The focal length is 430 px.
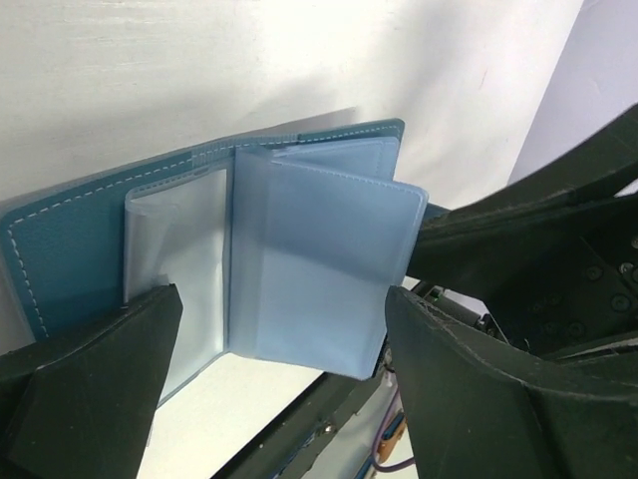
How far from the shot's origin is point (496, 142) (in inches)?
19.18

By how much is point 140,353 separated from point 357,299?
0.083 meters

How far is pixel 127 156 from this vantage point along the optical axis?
116 mm

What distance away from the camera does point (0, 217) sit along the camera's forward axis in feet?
0.308

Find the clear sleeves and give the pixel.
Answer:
(319, 261)

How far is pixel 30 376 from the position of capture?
0.067 metres

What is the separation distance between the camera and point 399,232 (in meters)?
0.152

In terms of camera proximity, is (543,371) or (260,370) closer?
(543,371)

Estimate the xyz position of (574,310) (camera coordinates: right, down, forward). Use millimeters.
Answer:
(103, 29, 179)

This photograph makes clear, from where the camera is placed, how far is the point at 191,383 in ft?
0.625

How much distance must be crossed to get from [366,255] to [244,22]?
8.6cm

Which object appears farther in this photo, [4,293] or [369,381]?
[369,381]

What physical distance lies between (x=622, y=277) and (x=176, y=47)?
0.178 metres

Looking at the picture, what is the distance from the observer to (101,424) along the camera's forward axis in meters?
0.091

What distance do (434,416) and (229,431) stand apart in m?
0.182

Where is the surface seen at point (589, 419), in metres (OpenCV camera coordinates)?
(0.030, 0.020, 0.048)

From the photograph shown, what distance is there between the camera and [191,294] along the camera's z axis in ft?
0.509

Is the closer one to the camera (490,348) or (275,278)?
(490,348)
